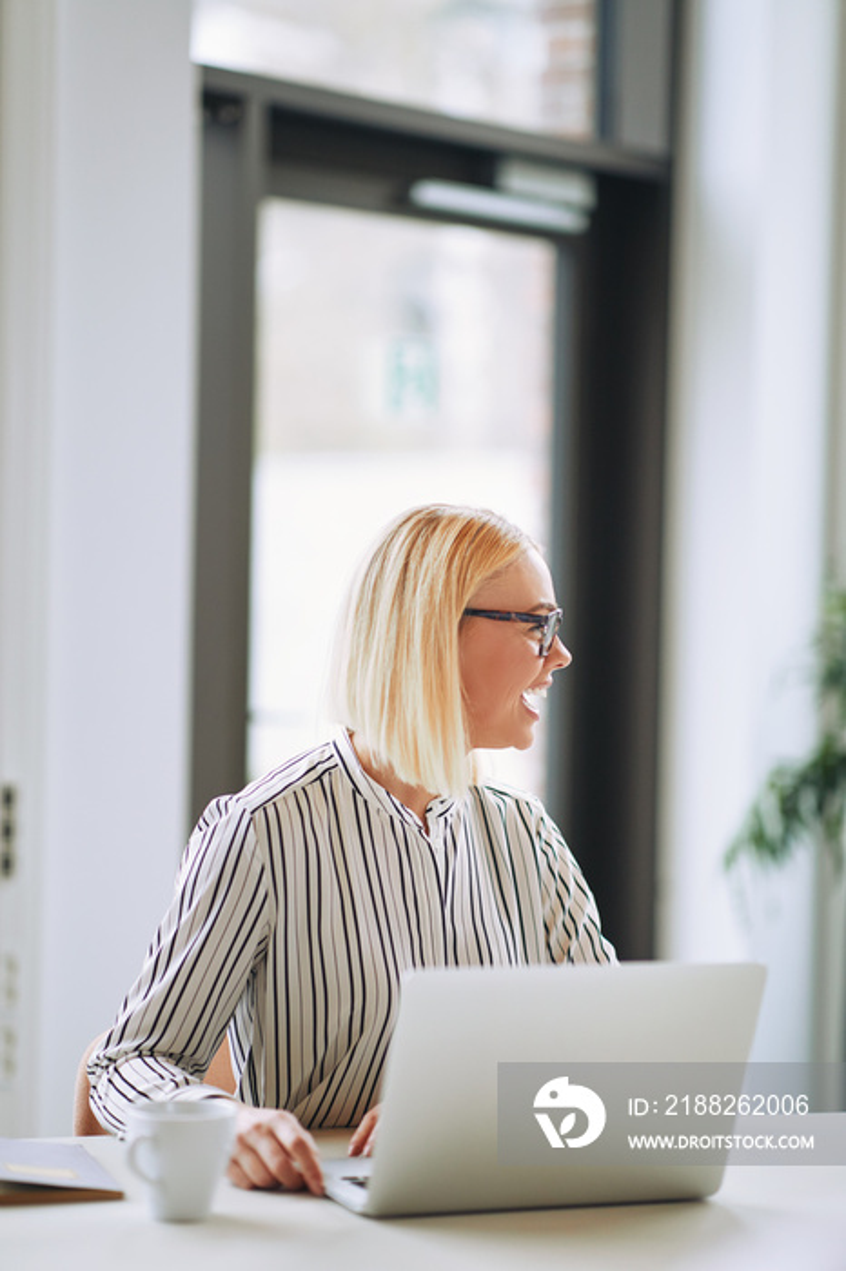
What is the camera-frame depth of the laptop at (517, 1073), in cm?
226.1
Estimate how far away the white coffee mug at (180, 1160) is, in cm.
222.5
